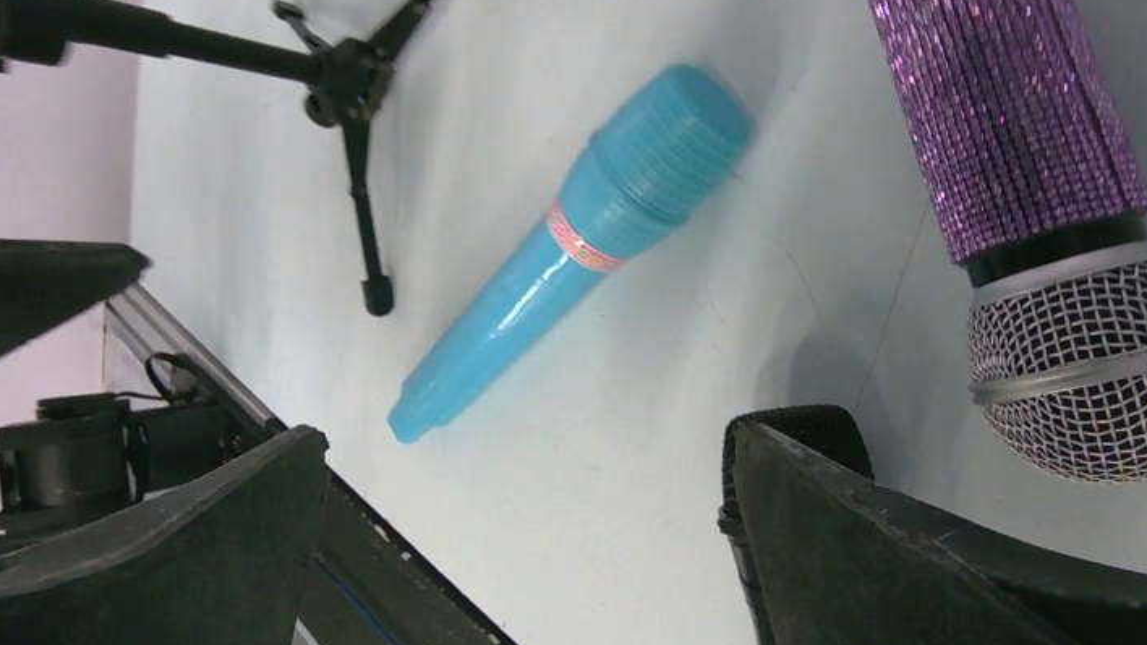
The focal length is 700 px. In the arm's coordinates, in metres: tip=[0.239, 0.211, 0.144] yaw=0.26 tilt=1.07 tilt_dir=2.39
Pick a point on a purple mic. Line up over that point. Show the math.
Purple mic: pixel (1091, 320)
Where the gripper would land: (789, 392)
Error right in the picture ≈ 0.086 m
Error up in the picture ≈ 0.025 m
Picture right, in the arm's axes = (cos(yaw), sin(yaw)) = (cos(0.26), sin(0.26)) = (0.966, 0.257)
Picture up, in the arm's axes = (-sin(yaw), cos(yaw)) = (-0.257, 0.966)
Move = error right × picture right + error up × picture up = 0.086 × (0.966, 0.257) + 0.025 × (-0.257, 0.966) = (0.077, 0.046) m
Goal = tip + move = (0.239, 0.211) + (0.077, 0.046) = (0.316, 0.257) m
Length of the move = √(0.077² + 0.046²) = 0.090 m
Already lined up (within 0.02 m)? 0.090 ≥ 0.02, so no
